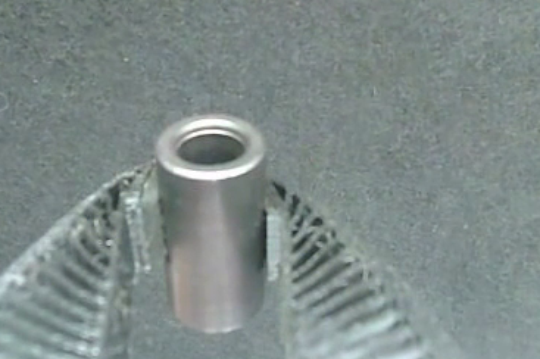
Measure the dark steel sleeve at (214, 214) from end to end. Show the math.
True size ≈ 4.1 cm
Endpoints: (207, 117), (224, 331)
Size in the image = √((224 - 207)² + (331 - 117)²) = 215 px
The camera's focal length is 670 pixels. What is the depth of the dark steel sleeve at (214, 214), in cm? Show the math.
Distance from the camera = focal length × true size / size in the image = 670 × 4.1 / 215 = 12.8 cm
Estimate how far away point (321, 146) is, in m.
0.203
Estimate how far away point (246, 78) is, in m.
0.205
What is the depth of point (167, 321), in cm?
21.3
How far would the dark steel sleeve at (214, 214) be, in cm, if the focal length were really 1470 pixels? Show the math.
Distance from the camera = focal length × true size / size in the image = 1470 × 4.1 / 215 = 28.0 cm
